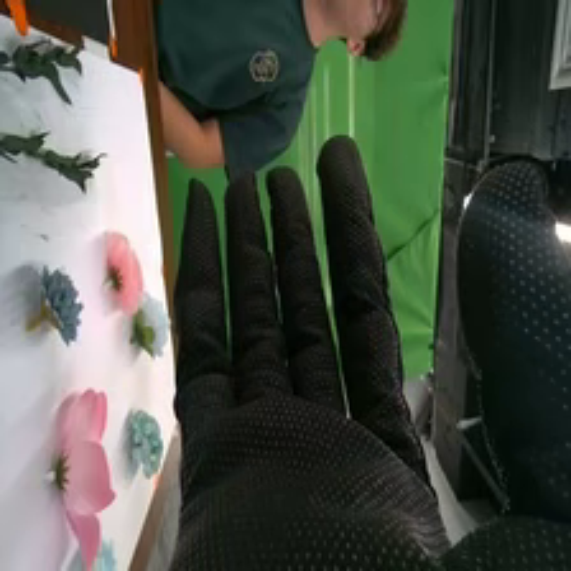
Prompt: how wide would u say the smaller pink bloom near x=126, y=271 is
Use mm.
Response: 32

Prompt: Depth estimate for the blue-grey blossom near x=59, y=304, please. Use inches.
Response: 7.6

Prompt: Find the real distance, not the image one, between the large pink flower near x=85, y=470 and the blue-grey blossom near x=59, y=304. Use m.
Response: 0.069

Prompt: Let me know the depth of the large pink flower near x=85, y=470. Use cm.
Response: 20.4

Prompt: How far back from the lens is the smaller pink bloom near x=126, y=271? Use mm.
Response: 280

